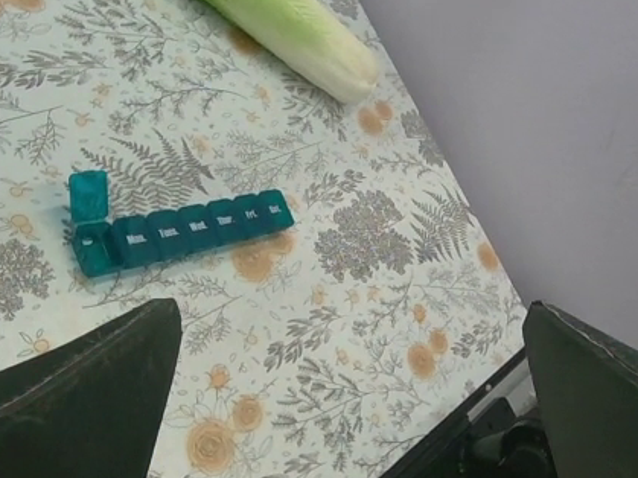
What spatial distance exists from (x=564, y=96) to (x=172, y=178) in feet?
1.596

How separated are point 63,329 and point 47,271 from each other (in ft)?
0.148

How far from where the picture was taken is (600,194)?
28.53 inches

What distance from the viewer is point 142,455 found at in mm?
127

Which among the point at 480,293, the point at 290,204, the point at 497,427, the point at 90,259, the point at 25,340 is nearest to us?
the point at 25,340

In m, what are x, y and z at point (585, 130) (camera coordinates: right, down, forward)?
(0.330, -0.135, 0.717)

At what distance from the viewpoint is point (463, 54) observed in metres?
0.801

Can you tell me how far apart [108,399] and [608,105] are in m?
0.721

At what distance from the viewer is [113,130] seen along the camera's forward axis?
1.744 feet

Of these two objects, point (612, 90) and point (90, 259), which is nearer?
point (90, 259)

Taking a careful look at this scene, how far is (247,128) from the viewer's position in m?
0.625

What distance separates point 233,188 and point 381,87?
0.308 m

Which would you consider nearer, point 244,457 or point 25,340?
point 25,340

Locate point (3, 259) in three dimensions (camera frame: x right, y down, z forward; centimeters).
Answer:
(-22.4, 1.5, 43.7)

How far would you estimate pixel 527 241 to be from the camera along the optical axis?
2.653ft

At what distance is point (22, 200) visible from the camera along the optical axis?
1.516ft

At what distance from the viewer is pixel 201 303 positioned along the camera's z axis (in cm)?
51.5

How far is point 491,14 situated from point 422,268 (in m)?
0.346

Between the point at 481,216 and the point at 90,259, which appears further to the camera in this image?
the point at 481,216

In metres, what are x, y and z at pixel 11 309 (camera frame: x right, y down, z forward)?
(-0.214, 0.049, 0.427)

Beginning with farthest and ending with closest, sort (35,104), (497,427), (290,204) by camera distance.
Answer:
(497,427)
(290,204)
(35,104)

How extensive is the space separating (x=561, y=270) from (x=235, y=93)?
48.3 cm

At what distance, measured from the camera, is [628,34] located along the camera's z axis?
658 mm
